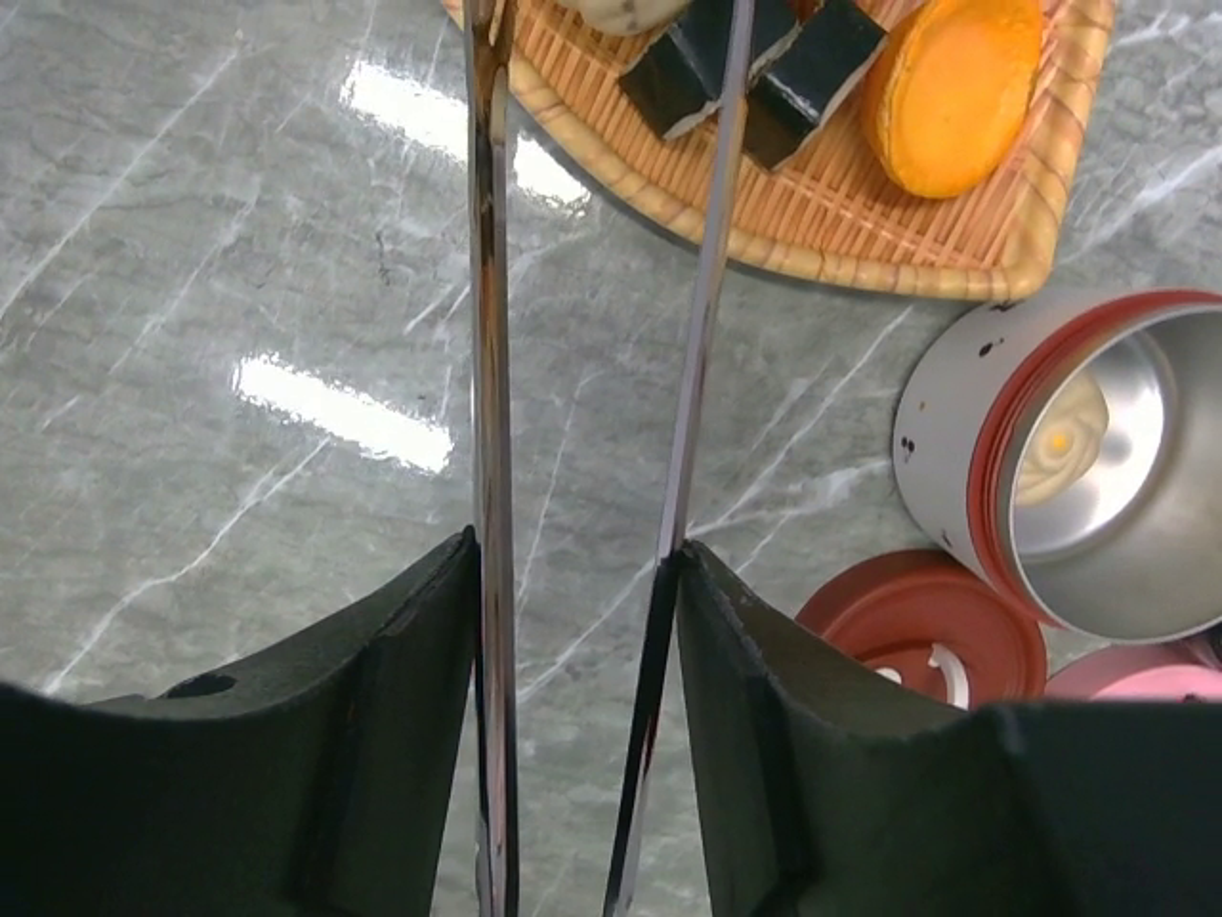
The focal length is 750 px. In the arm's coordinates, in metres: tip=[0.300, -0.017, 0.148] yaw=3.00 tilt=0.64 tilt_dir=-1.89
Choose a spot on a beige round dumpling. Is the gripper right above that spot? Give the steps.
Beige round dumpling: pixel (1062, 447)
Spot straight below the gripper: (547, 419)
Error right in the picture ≈ 0.172 m
Error up in the picture ≈ -0.001 m
Picture right, in the arm's axes = (cos(yaw), sin(yaw)) = (cos(3.00), sin(3.00)) = (-0.990, 0.141)
Picture up, in the arm's axes = (-sin(yaw), cos(yaw)) = (-0.141, -0.990)
Move = error right × picture right + error up × picture up = 0.172 × (-0.990, 0.141) + (-0.001) × (-0.141, -0.990) = (-0.170, 0.025) m
New position = tip + move = (0.300, -0.017) + (-0.170, 0.025) = (0.130, 0.008) m
Length of the move = √((-0.170)² + 0.025²) = 0.172 m
Lined up (within 0.02 m)? 0.172 ≥ 0.02, so no
